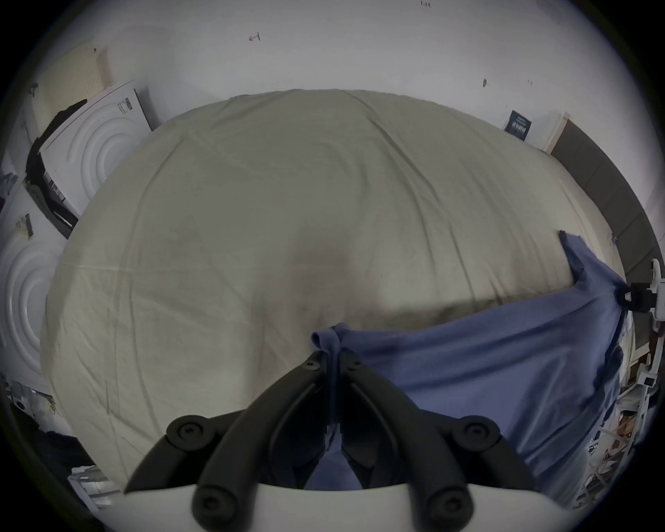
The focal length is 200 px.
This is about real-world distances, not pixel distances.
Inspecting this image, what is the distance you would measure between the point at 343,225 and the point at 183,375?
208mm

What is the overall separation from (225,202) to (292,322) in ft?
0.553

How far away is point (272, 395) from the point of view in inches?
2.50

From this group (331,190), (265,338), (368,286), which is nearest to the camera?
(265,338)

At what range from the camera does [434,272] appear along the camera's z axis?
0.170 meters

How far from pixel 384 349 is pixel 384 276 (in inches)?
2.54

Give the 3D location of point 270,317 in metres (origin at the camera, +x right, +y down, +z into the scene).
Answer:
(-0.050, 0.041, 0.150)

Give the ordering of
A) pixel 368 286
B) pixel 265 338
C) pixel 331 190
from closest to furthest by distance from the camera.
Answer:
1. pixel 265 338
2. pixel 368 286
3. pixel 331 190

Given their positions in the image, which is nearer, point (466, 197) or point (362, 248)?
point (362, 248)

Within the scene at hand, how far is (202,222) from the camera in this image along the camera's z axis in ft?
0.640

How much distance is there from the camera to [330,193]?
0.213 metres

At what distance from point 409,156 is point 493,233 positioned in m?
0.168

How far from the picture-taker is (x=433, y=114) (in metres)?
0.409

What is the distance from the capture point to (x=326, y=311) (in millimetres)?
153

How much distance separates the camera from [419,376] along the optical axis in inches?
4.79

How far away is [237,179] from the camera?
0.229m

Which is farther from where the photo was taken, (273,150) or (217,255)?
(273,150)

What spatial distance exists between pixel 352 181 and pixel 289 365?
0.206m

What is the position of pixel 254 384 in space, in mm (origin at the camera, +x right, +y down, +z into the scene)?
(-60, 90, 125)

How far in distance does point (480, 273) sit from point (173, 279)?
12.71 inches

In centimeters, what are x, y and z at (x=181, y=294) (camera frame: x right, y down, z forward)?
(-14.9, 2.7, 15.6)

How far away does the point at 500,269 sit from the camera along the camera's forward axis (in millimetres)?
172

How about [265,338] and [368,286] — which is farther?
[368,286]
